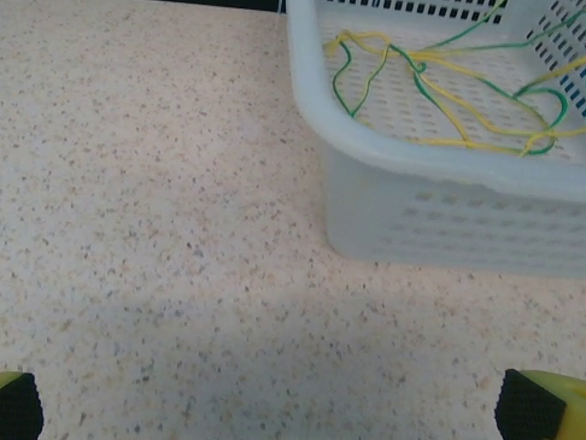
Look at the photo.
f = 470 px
closer one? the point at [200, 369] / the point at [494, 138]
1. the point at [200, 369] 2. the point at [494, 138]
1
How far is the point at [70, 34] from the point at [62, 204]?
1. 9.0 cm 2. 18.2 cm
2
I'm trying to figure out how much farther back the point at [549, 105] is than the point at [276, 400]. Any idea?
1. 12.5 cm 2. 18.3 cm
2
What's the depth to the point at [62, 204]?
1. 24.4 cm 2. 5.6 cm 3. 11.7 cm 4. 2.7 cm
1
How far into the scene is the point at [70, 34], counting from the camera?
1. 35.4 cm 2. 10.5 cm 3. 19.2 cm
1
What's the camera depth reading for the point at [197, 6]?
1. 41.4 cm 2. 65.4 cm 3. 16.6 cm 4. 26.2 cm
1
